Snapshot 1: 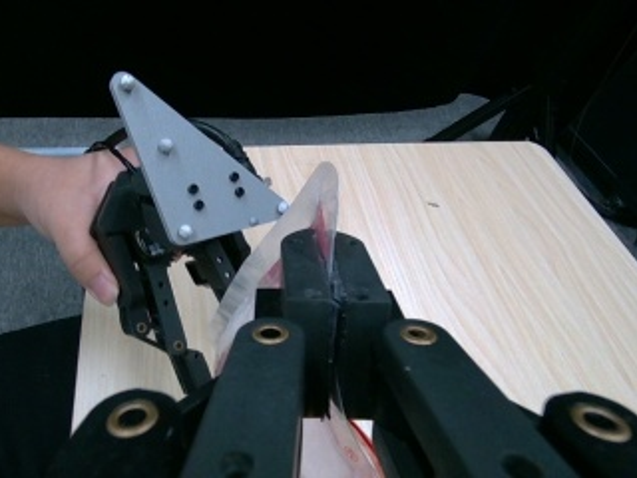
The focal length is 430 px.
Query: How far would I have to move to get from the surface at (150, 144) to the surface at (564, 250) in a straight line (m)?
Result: 0.494 metres
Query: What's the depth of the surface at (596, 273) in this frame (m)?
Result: 0.502 metres
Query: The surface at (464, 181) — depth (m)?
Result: 0.558 metres
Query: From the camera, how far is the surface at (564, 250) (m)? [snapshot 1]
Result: 0.516 metres
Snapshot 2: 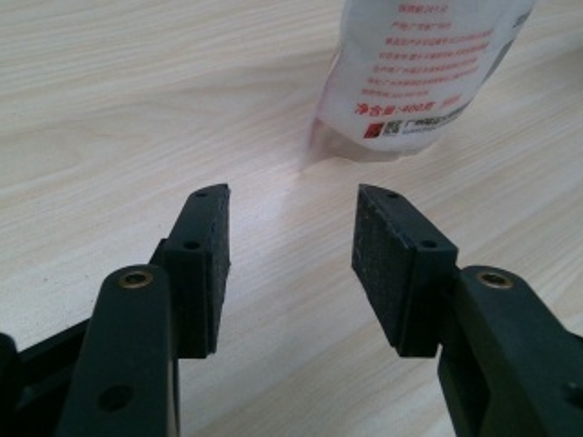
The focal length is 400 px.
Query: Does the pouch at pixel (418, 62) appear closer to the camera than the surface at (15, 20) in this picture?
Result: yes
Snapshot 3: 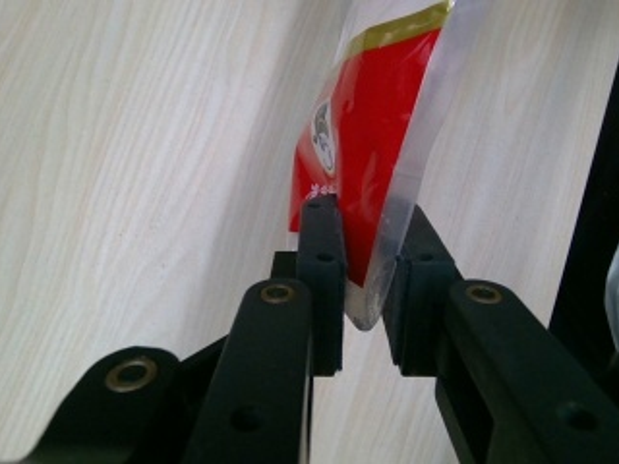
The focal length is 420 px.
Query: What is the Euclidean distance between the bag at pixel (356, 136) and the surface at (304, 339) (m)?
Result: 0.052 metres
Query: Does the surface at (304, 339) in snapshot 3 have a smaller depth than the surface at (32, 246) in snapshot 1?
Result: yes
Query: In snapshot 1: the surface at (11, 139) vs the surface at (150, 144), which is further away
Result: the surface at (11, 139)
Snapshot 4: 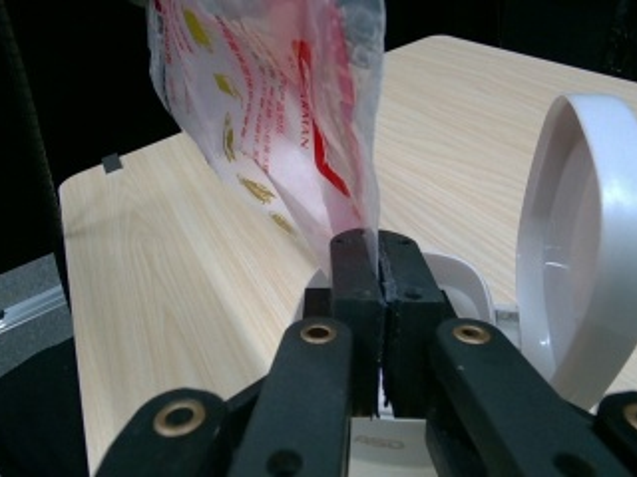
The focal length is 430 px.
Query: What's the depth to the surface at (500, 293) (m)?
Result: 0.284 metres
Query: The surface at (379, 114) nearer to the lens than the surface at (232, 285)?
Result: no
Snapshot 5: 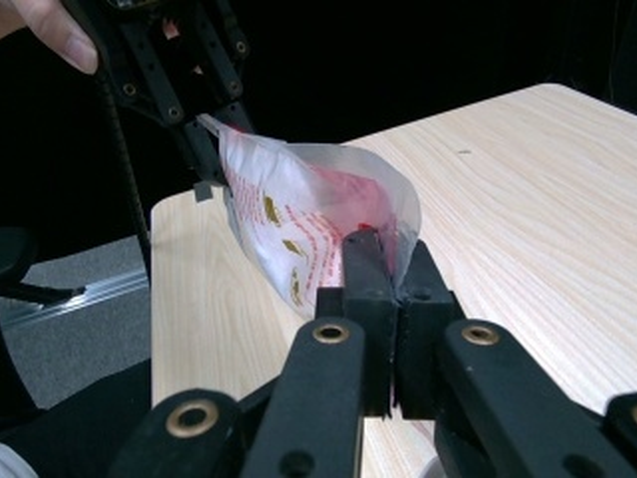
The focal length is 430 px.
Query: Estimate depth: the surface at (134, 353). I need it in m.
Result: 1.179 metres
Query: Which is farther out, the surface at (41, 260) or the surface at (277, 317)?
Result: the surface at (41, 260)
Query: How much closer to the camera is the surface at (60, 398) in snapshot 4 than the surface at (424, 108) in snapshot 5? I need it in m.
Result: 1.031 metres
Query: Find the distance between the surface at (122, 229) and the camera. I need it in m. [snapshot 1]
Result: 0.207 metres
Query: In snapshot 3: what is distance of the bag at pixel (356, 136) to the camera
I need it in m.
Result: 0.097 metres
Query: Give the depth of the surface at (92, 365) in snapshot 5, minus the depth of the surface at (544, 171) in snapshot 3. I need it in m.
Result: 0.895 metres
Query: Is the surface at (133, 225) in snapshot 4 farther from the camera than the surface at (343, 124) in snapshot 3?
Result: yes
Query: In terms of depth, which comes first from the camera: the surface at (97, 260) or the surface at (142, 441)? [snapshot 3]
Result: the surface at (142, 441)
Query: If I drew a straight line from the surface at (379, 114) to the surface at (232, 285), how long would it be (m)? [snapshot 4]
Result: 0.286 metres
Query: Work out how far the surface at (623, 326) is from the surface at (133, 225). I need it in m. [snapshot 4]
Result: 0.423 metres
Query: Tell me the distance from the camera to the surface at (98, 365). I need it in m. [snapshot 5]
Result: 1.171 metres
